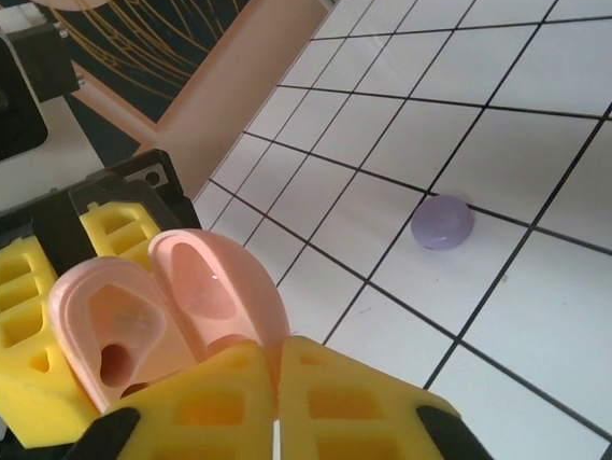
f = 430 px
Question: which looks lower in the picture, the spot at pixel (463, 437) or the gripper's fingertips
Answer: The spot at pixel (463, 437) is lower in the picture.

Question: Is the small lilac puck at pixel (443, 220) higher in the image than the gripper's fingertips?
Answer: Yes.

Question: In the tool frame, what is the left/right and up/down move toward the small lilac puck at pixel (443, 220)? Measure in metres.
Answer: It's 0.142 m to the right and 0.093 m down in the gripper's frame.

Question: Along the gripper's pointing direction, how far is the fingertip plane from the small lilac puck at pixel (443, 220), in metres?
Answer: 0.239 m forward.

